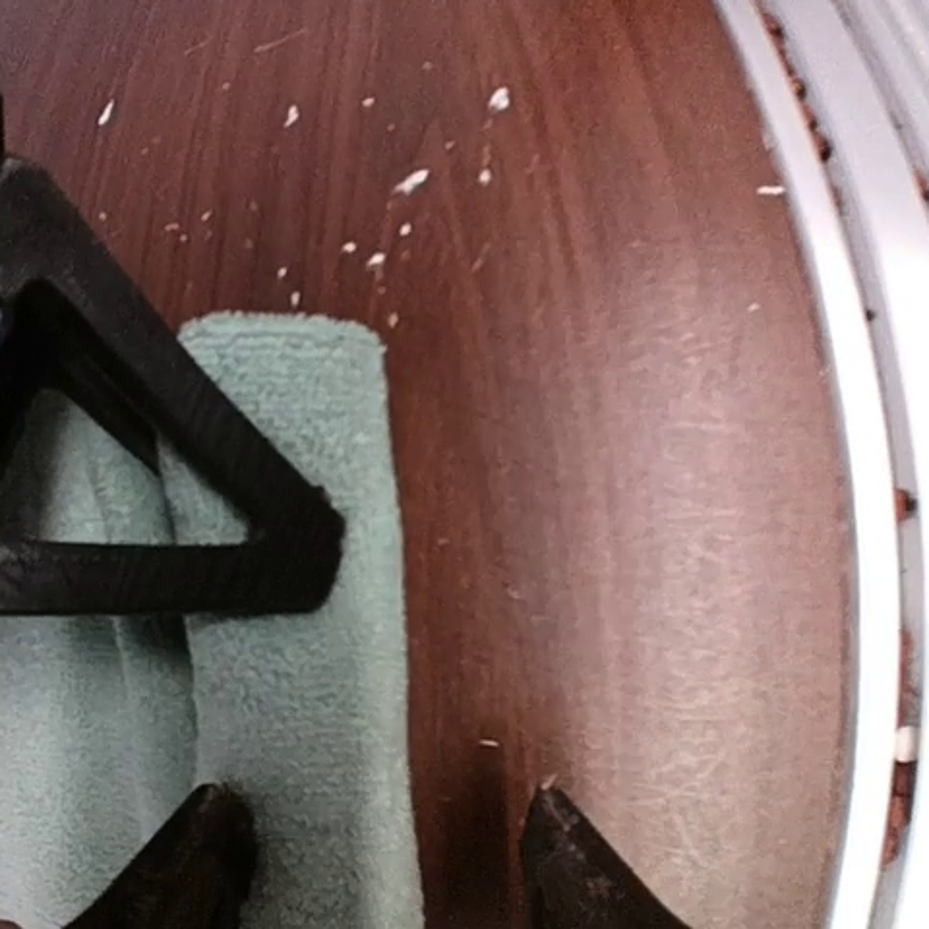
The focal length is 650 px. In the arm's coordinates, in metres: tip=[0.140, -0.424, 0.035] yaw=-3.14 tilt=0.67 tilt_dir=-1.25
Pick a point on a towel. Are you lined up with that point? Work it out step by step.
Towel: at (20, 749)
Where the gripper would land if lowered straight down: (379, 819)
Error right in the picture ≈ -0.074 m
Error up in the picture ≈ 0.002 m
Picture right, in the arm's axes = (cos(yaw), sin(yaw)) = (cos(-3.14), sin(-3.14)) = (-1.000, -0.002)
Picture up, in the arm's axes = (-sin(yaw), cos(yaw)) = (0.002, -1.000)
Move = error right × picture right + error up × picture up = -0.074 × (-1.000, -0.002) + 0.002 × (0.002, -1.000) = (0.074, -0.002) m
New position = tip + move = (0.140, -0.424) + (0.074, -0.002) = (0.214, -0.426) m
Length of the move = √(0.074² + (-0.002)²) = 0.074 m
Lined up (within 0.02 m)? 0.074 ≥ 0.02, so no
